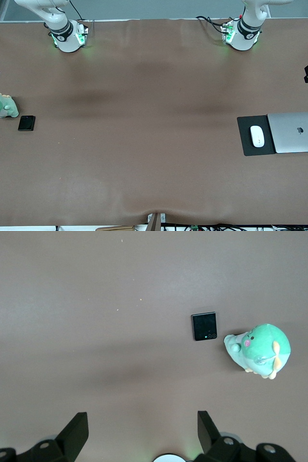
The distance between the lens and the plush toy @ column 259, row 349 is 42 cm.
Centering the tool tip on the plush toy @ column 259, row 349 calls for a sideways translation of 25 cm to the right.
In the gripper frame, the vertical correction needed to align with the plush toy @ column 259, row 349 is 2 cm up.
